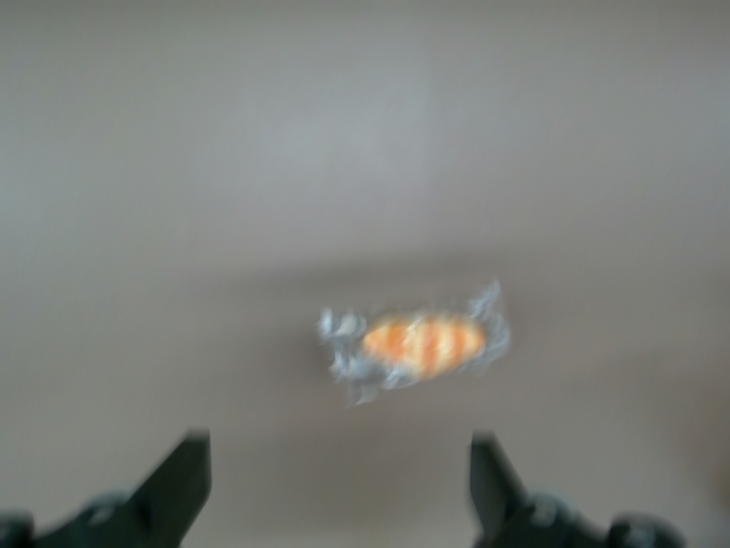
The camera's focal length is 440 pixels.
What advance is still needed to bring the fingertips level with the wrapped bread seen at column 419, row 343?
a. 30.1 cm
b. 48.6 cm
a
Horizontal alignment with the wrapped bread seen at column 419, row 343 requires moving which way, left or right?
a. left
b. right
b
